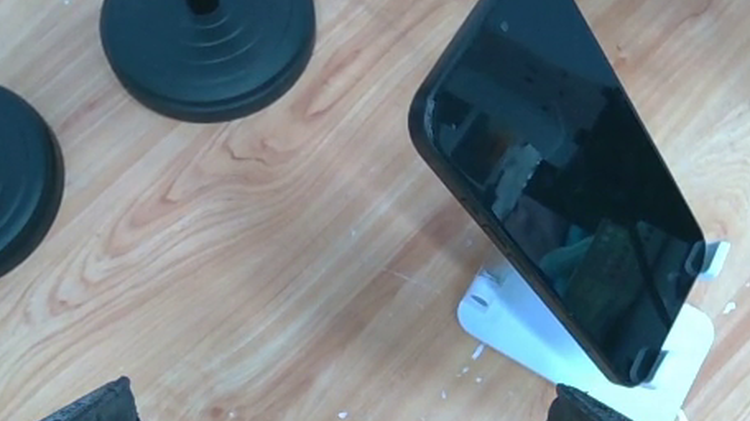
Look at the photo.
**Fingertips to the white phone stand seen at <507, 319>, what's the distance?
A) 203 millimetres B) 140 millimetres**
A

